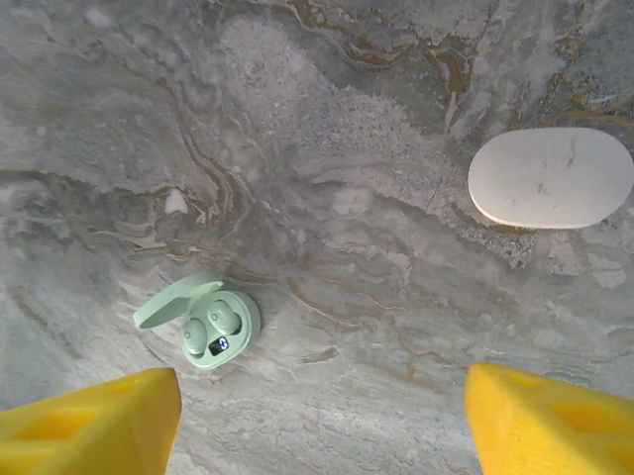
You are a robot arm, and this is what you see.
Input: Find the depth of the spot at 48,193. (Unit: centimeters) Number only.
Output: 34.2
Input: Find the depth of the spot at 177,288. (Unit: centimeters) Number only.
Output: 20.8
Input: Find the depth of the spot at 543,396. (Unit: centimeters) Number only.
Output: 7.2
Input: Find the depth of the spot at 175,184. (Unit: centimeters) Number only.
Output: 27.7
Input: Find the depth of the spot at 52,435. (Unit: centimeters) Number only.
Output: 7.1
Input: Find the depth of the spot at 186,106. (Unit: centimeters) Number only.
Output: 27.3
